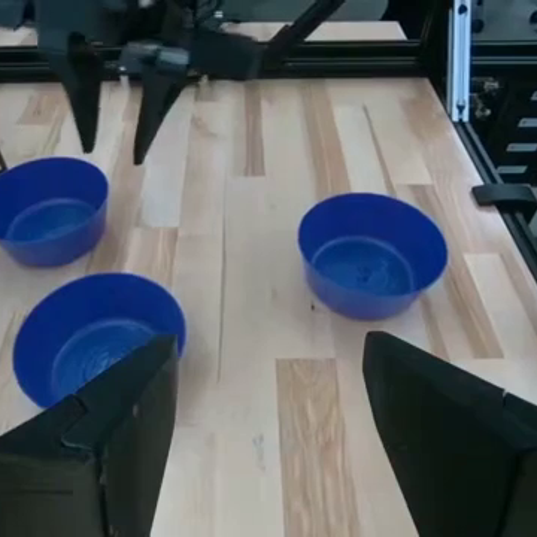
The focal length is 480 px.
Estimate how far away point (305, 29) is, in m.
0.648
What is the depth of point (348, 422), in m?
0.343
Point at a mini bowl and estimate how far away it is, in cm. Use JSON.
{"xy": [372, 245], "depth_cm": 45.5}
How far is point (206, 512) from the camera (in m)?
0.304
